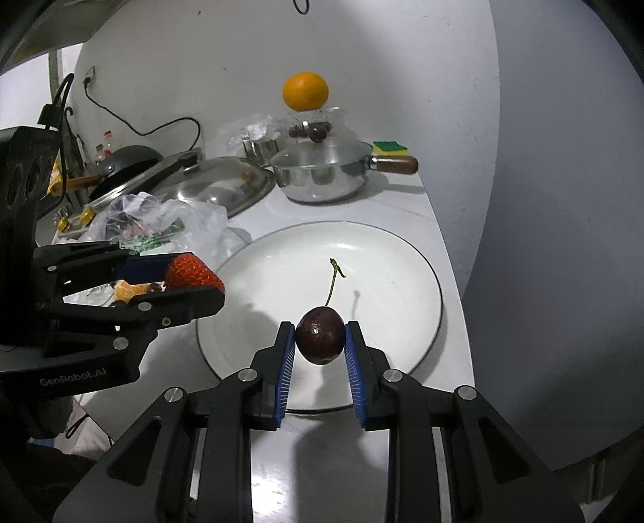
Query: From the camera's view, to catch the orange at (305, 91) before it topples sideways into the strawberry at (186, 271), put the support on its left or right side?
Result: left
Query: If this photo were rotated 90 degrees clockwise, would the orange at (305, 91) end up above or below the strawberry at (186, 271)?
Result: below
Query: Sweeping upward from the bottom border of the picture, would the strawberry at (186, 271) be reached after the saucepan at (312, 173)?
Result: no
